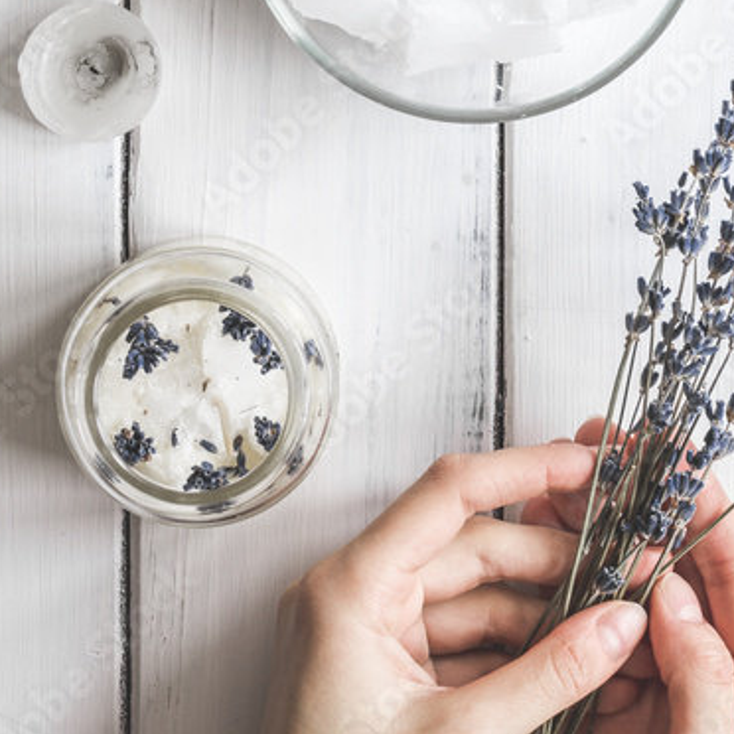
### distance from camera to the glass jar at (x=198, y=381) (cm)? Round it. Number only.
56

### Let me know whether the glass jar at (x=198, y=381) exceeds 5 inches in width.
no

